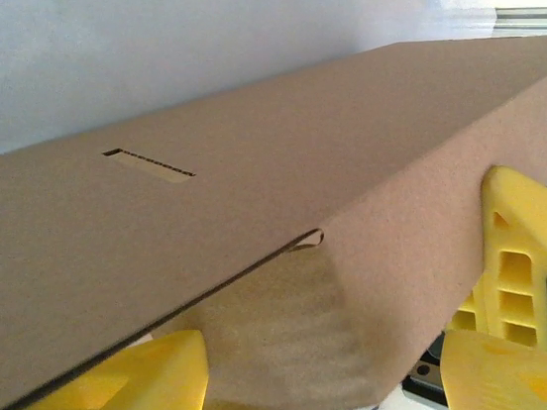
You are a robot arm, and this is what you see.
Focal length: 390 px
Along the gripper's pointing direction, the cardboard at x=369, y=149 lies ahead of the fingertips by 4 cm.
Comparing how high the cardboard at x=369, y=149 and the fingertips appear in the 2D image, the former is higher.
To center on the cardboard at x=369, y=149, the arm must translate right.
